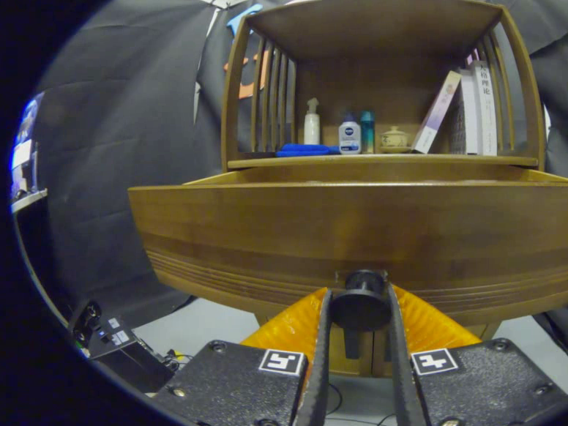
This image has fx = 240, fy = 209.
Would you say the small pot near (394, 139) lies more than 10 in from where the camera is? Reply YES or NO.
YES.
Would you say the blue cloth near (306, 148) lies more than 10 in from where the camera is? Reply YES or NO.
YES.
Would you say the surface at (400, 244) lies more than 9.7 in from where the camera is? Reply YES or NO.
NO.
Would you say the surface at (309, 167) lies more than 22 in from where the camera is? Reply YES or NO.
NO.
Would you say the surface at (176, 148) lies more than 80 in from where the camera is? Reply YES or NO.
NO.
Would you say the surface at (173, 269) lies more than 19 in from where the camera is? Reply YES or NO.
NO.
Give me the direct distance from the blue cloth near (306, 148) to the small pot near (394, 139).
9 in.
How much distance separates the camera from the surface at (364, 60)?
21 in.
